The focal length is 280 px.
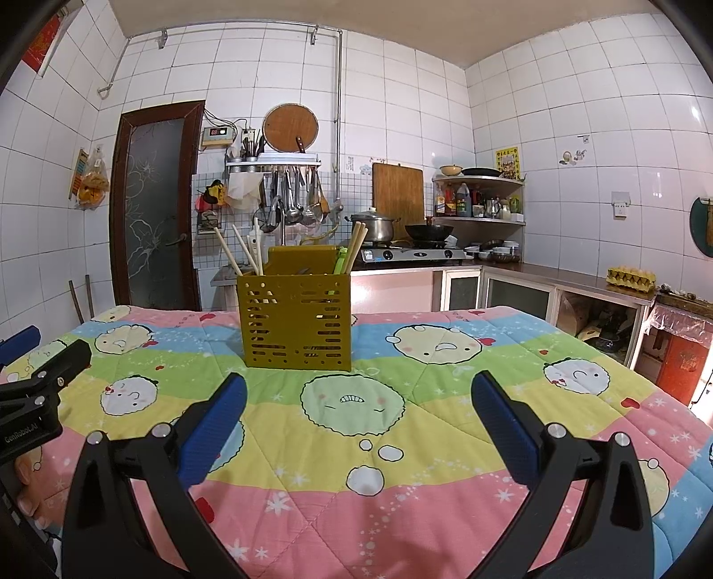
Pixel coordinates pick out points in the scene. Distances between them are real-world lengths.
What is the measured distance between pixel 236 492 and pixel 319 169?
180.2 cm

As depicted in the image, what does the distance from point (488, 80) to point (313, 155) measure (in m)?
1.833

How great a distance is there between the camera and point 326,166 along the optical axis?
5.511ft

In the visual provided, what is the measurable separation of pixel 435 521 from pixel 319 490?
8.6cm

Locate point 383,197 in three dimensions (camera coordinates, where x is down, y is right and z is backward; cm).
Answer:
(-66.9, 18.5, -186.3)

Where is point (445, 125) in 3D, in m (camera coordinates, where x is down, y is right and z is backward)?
(-1.447, 0.764, -1.982)

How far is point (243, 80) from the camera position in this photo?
1324 millimetres

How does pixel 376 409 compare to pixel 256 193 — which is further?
pixel 256 193

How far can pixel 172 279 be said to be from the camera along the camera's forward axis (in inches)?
57.31

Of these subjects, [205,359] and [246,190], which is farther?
[246,190]

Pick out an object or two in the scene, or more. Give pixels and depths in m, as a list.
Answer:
- gas stove (412, 255): 1.472 m

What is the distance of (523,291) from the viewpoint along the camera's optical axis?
1.330 m

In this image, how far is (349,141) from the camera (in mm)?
1707

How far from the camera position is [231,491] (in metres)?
0.149

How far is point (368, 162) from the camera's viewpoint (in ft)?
5.865

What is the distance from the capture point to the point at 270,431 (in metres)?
0.227

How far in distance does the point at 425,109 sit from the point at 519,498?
2.470m

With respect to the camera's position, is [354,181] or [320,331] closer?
[320,331]
